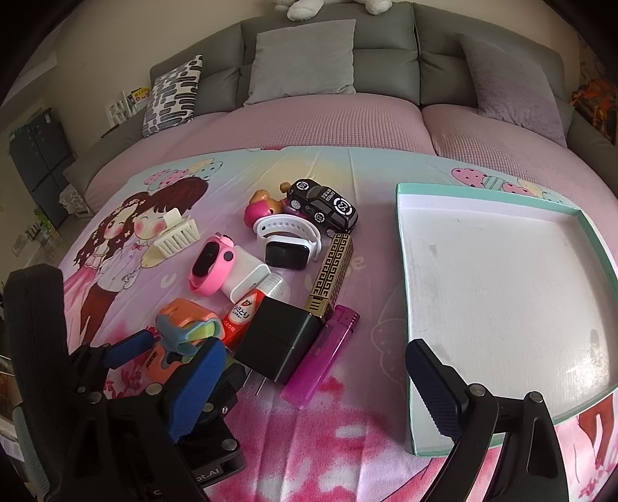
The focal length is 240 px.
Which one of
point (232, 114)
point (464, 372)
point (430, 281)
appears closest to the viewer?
point (464, 372)

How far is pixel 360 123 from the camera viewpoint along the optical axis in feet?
1.41

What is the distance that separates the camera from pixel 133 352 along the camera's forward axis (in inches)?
5.97

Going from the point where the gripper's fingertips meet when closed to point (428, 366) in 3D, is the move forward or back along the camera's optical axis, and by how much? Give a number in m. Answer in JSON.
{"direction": "back", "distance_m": 0.044}

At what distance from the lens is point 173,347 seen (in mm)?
162

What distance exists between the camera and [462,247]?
7.58 inches

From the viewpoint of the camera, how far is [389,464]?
107mm

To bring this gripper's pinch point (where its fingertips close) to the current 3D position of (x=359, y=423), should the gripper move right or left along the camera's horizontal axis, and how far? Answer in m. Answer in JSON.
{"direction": "right", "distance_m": 0.028}

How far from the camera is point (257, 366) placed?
0.14 meters

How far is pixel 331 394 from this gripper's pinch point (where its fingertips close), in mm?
47

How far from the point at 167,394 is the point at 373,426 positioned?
0.398ft

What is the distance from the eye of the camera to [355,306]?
0.597ft

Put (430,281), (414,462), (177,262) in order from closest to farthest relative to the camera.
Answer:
(414,462)
(430,281)
(177,262)

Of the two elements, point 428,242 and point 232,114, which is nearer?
point 428,242

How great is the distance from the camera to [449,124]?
0.43 meters

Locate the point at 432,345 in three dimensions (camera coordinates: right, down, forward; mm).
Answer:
(85, 52, 150)

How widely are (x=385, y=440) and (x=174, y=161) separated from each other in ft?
2.07

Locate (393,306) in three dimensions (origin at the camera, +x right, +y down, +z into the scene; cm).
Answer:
(6.2, 2.6, 17.5)

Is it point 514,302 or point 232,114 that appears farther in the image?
point 232,114

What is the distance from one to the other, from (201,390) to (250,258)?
0.432 ft

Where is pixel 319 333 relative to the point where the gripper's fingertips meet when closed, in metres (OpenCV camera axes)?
(0.003, 0.005, 0.030)

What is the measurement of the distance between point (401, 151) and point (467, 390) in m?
0.36

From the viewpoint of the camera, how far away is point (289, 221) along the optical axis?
0.22 m

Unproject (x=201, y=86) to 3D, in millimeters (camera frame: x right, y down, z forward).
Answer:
(-547, -908, 793)

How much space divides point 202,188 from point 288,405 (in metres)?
0.33

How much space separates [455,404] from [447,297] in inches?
4.88
